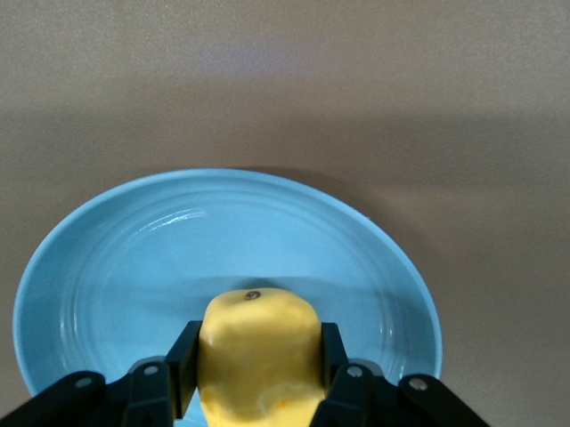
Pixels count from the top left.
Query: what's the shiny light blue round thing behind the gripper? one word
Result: Plate
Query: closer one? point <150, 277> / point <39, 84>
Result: Point <39, 84>.
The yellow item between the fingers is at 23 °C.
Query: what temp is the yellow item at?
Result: The yellow item is at 23 °C.
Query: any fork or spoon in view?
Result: No, neither is visible.
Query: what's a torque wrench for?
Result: It tightens a fastener to a specific torque.
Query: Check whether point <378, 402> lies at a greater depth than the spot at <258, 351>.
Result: No.
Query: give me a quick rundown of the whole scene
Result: Two black gripper fingers are on either side of a yellow, fruit-like object at the bottom of the frame. Behind it is a glossy light blue plate on a plain beige-grey surface. Nothing else is on the surface.
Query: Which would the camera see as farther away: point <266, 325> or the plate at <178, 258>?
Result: The plate at <178, 258>.
